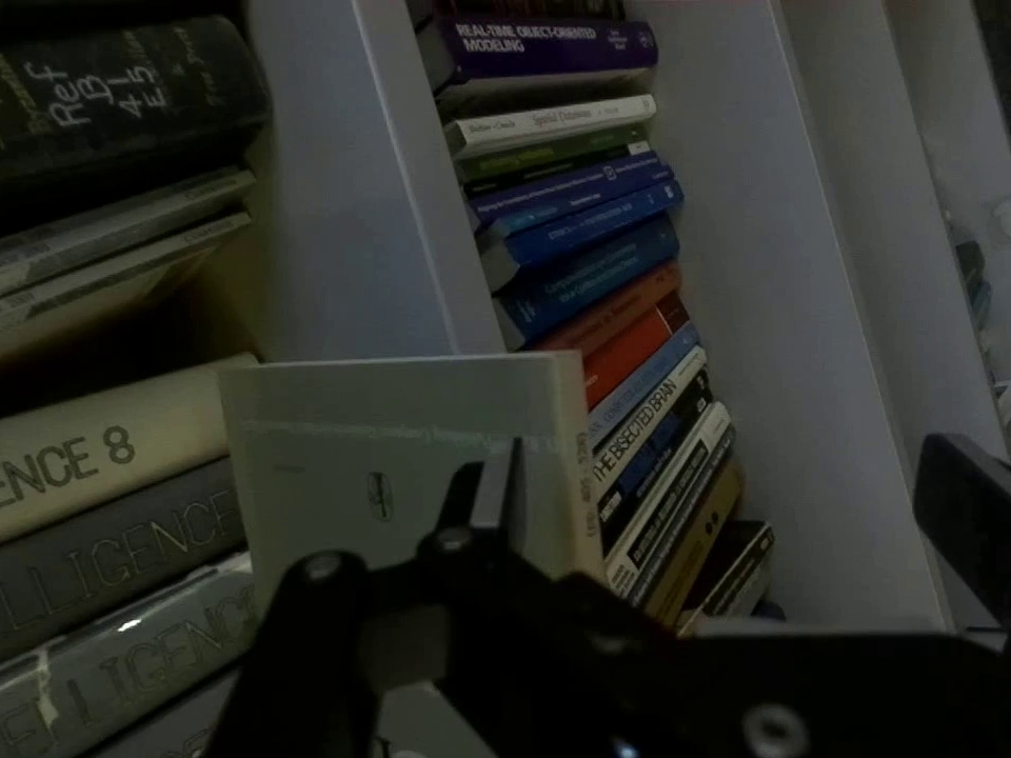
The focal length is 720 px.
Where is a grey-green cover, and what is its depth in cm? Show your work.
Position in the image: (37, 585)
Endpoints: (48, 528), (91, 618)
Apparent size = sqrt((91 - 48)^2 + (618 - 528)^2) = 100 px
Actual size: about 3.7 cm
Depth = focal length * actual size / apparent size = 720 * 3.7 / 100 = 26.6 cm
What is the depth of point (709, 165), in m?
0.601
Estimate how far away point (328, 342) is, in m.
0.300
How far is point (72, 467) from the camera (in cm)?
27.6
